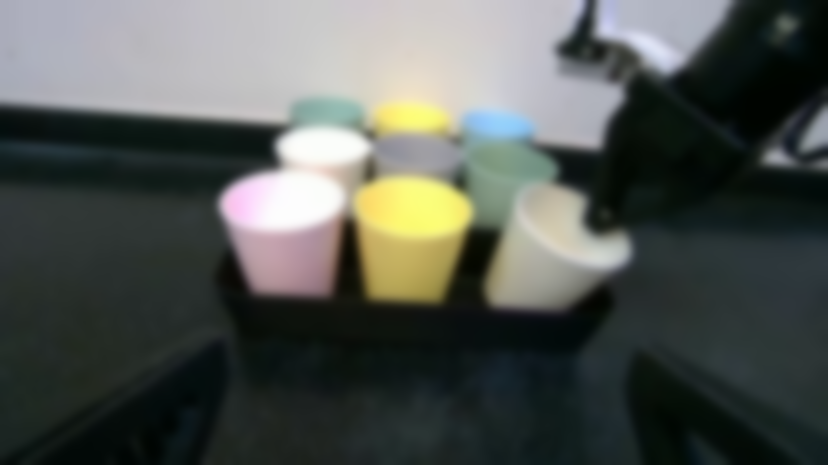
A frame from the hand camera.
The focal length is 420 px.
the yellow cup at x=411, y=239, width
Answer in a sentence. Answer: To grasp the yellow cup at x=411, y=239, the gripper must open about 7.0 centimeters.
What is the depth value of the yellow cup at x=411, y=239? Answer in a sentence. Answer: The distance between the lens and the yellow cup at x=411, y=239 is 25.3 centimeters.
